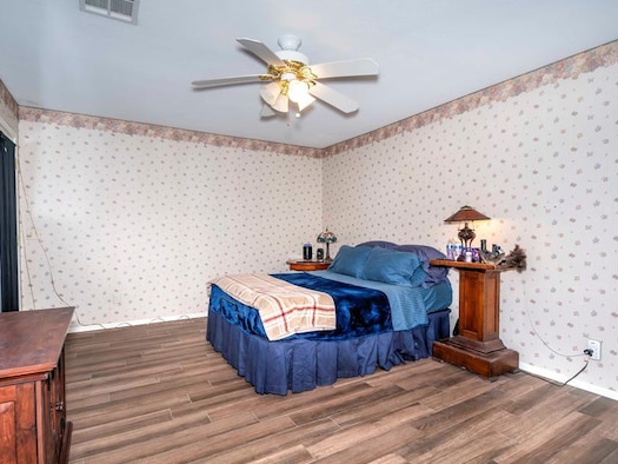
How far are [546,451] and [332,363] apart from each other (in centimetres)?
147

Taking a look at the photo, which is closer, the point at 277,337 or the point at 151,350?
the point at 277,337

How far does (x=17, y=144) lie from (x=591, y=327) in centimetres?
577

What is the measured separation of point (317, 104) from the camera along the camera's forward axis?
384 cm

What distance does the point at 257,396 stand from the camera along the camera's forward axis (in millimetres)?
2612

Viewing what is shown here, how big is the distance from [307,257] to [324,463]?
12.3ft

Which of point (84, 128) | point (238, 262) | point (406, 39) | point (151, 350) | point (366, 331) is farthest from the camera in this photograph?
point (238, 262)

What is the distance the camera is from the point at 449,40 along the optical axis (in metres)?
2.55

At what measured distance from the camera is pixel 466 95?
11.6ft

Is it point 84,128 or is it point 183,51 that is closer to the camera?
point 183,51

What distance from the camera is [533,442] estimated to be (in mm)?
1969

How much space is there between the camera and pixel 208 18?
234cm

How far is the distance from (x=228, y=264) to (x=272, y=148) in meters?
1.89

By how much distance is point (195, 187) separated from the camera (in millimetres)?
4955

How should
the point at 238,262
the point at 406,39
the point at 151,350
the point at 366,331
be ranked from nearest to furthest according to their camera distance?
the point at 406,39, the point at 366,331, the point at 151,350, the point at 238,262

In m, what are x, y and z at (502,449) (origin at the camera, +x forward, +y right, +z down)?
(1.91, 1.09, 1.22)

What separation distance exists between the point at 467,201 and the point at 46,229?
467cm

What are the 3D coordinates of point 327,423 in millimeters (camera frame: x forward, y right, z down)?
(2224, 124, 1226)

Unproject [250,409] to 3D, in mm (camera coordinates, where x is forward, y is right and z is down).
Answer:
(2427, -403, 1227)

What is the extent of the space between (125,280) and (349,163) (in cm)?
346

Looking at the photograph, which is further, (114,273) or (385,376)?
(114,273)

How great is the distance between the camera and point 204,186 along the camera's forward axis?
5002mm

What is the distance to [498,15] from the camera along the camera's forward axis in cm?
226
